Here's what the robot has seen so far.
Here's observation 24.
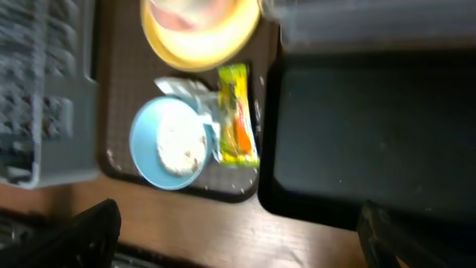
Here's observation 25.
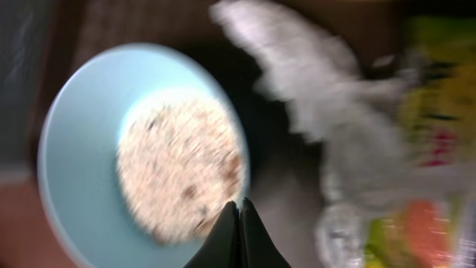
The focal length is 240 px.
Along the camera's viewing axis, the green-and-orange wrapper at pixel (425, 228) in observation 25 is 113 millimeters out.
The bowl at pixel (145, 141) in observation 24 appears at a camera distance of 363 millimeters.
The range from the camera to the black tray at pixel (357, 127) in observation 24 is 284 millimeters.
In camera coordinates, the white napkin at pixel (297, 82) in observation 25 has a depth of 129 millimeters.
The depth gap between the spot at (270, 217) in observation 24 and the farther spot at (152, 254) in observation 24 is 70 millimeters.
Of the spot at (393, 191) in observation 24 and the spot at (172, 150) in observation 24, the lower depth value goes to the spot at (393, 191) in observation 24.
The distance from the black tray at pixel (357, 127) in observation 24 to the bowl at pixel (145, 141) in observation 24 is 291 millimeters.
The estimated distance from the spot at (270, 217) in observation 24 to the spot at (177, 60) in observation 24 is 261 millimeters.
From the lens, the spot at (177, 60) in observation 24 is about 357 millimeters away.
